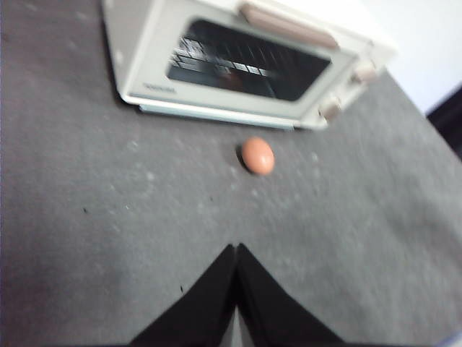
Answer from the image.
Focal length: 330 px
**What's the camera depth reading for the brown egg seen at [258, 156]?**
About 46.4cm.

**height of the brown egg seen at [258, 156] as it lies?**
About 3.6cm.

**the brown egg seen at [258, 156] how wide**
About 4.4cm.

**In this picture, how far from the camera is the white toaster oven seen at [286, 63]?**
About 44.1cm.

